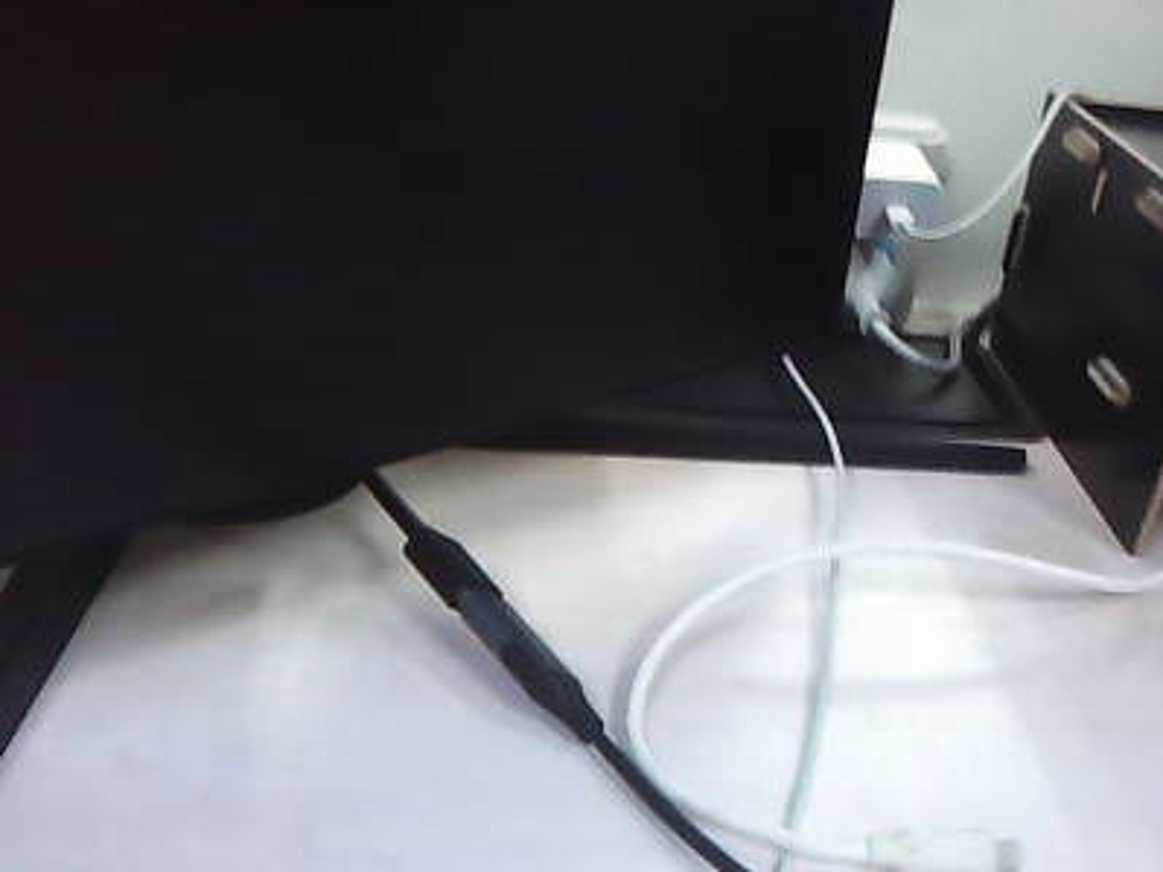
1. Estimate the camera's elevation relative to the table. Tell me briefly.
The camera is 23.2 centimeters above the table.
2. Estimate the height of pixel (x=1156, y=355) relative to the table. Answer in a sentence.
Relative to the table, the height of pixel (x=1156, y=355) is 6.8 centimeters.
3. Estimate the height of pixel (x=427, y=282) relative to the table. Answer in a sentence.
Relative to the table, the height of pixel (x=427, y=282) is 9.9 centimeters.
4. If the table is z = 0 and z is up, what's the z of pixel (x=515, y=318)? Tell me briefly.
Measured up from the table, pixel (x=515, y=318) is at 8.3 centimeters.
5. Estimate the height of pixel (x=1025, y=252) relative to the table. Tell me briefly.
Pixel (x=1025, y=252) is 5.8 centimeters above the table.
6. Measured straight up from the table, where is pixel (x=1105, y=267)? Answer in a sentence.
Relative to the table, the height of pixel (x=1105, y=267) is 8.0 centimeters.
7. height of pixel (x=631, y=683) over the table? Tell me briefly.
Measured up from the table, pixel (x=631, y=683) is at 0.0 centimeters.
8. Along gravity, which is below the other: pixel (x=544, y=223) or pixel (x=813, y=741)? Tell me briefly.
Of pixel (x=544, y=223) and pixel (x=813, y=741), pixel (x=813, y=741) is lower.
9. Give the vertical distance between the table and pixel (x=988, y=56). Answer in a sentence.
Relative to the table, the height of pixel (x=988, y=56) is 12.8 centimeters.
